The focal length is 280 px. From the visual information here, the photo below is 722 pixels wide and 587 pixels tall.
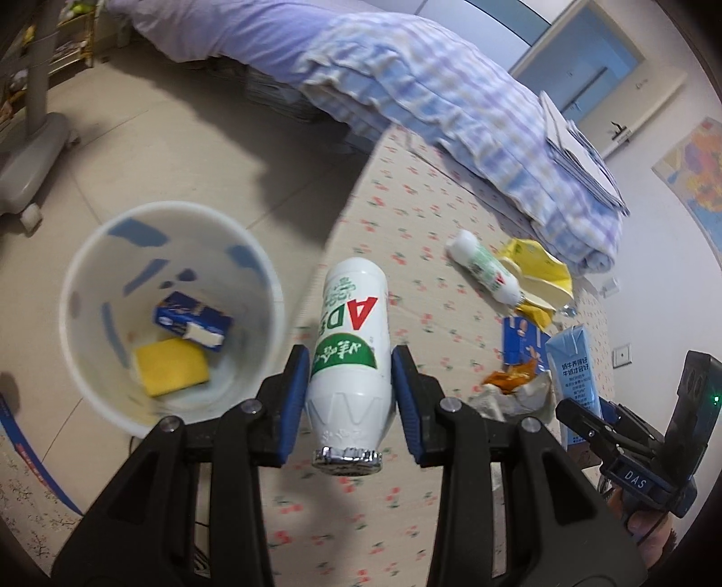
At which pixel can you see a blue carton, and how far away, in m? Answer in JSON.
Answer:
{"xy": [194, 321], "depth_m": 0.278}

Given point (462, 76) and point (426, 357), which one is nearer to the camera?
point (426, 357)

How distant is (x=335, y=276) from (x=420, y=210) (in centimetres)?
20.5

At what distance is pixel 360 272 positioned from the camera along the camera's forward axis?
5.83 inches

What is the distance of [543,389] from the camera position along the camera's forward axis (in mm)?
195

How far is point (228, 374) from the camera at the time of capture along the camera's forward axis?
1.036ft

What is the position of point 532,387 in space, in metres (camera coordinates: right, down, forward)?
(0.165, 0.093, 0.198)

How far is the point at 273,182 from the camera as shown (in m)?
0.644

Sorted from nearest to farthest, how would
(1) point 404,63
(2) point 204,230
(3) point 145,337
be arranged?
(2) point 204,230
(3) point 145,337
(1) point 404,63

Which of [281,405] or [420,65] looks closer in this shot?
[281,405]

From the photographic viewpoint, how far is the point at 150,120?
55.6cm

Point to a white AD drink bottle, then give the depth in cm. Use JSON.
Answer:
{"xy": [350, 343], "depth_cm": 11.0}

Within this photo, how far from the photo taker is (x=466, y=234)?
285mm

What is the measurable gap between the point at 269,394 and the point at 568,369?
201mm

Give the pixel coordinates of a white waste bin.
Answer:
(90, 253)

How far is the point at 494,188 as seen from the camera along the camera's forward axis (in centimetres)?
41.3

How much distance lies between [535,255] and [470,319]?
14.4 centimetres

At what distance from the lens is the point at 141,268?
0.751ft

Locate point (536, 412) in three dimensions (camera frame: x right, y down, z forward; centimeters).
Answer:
(17.5, 12.0, 19.6)

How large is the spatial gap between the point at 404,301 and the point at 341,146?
2.422 ft
